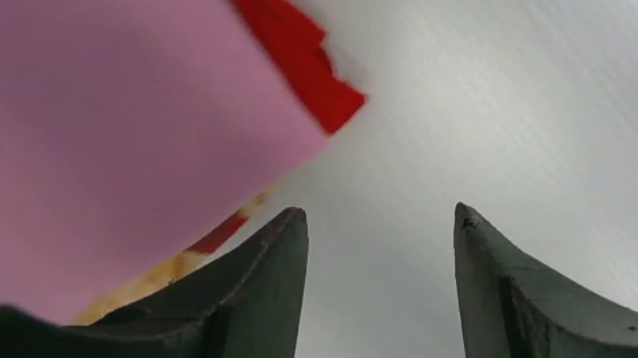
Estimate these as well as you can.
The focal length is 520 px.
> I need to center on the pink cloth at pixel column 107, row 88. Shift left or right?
left
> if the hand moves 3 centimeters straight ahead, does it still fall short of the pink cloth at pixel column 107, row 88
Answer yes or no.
yes
